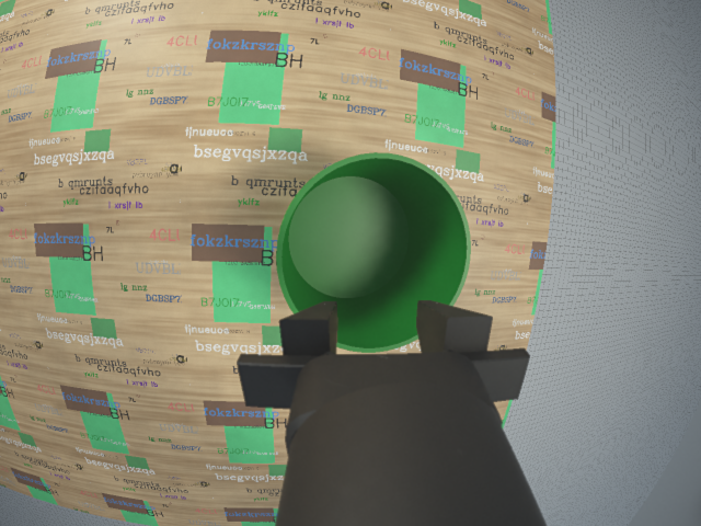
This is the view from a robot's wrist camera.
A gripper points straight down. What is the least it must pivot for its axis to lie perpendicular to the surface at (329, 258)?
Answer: 0°.
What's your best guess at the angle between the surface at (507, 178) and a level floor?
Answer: 0°.
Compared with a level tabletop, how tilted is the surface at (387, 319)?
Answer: 85°.
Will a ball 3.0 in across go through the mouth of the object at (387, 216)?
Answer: Yes.
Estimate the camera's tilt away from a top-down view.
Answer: 17°.
